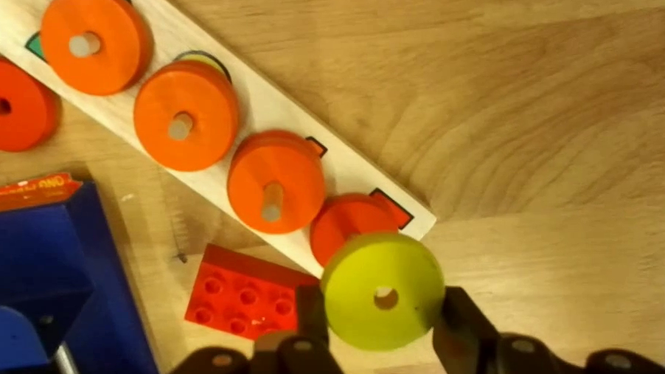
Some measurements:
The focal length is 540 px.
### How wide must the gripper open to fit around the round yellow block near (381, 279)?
about 4 cm

